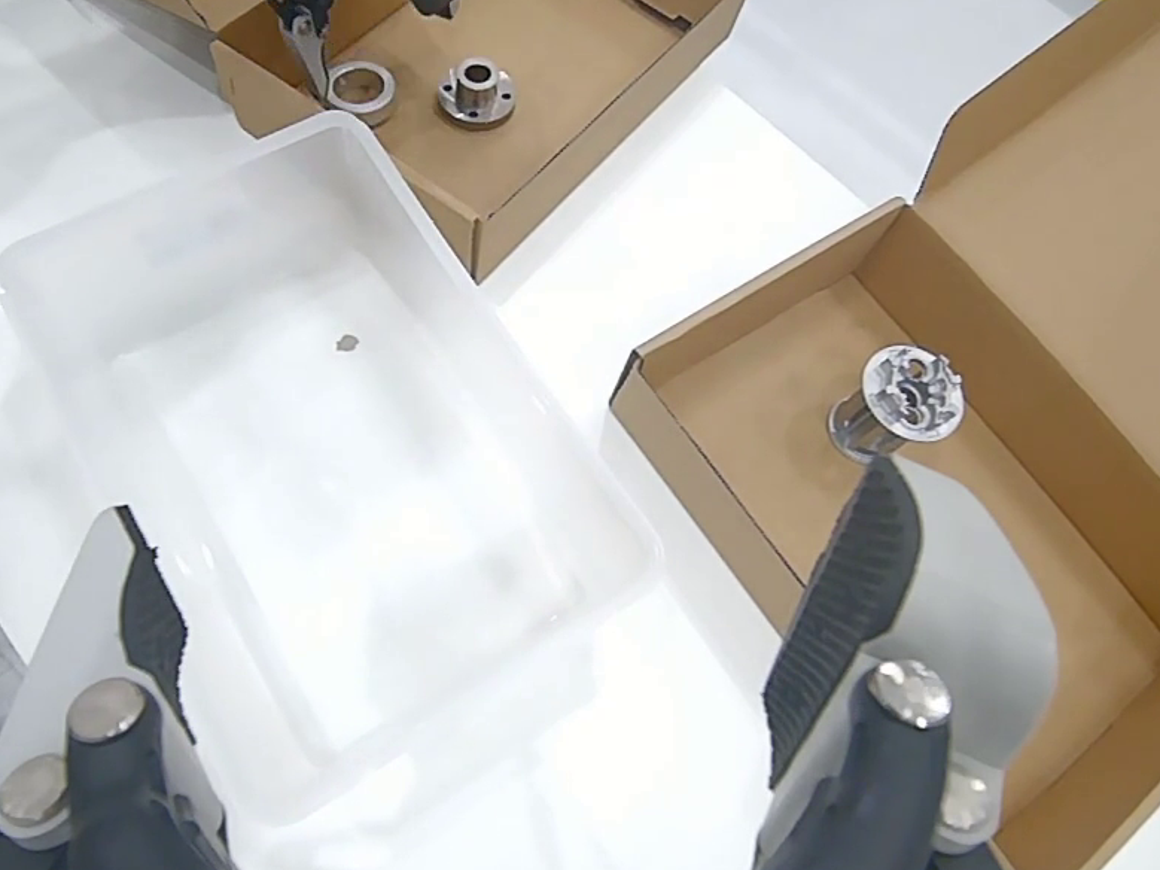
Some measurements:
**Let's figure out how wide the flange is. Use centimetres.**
4.9 cm

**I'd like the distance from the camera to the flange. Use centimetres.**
48.0 cm

